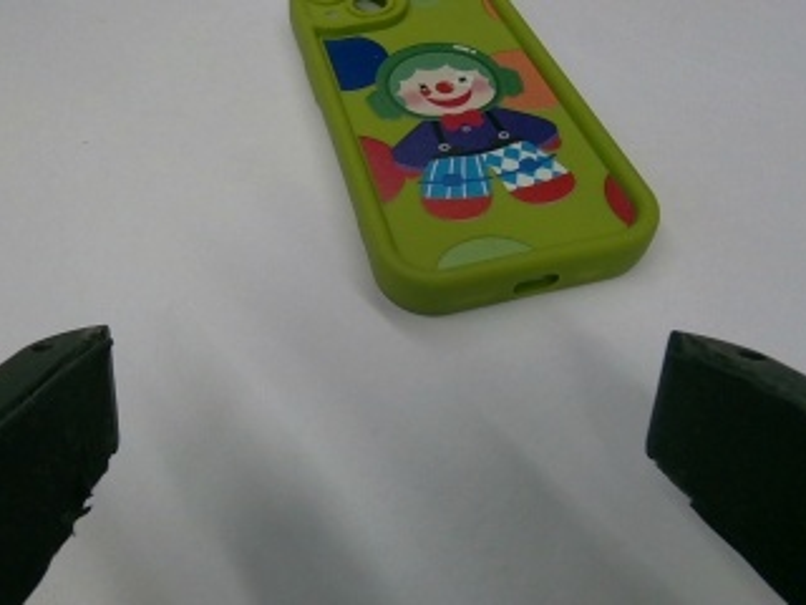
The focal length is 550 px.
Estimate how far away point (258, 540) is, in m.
0.12
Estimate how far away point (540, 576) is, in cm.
10.7
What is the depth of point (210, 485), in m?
0.12
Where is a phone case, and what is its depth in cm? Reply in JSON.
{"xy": [507, 205], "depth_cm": 14.4}
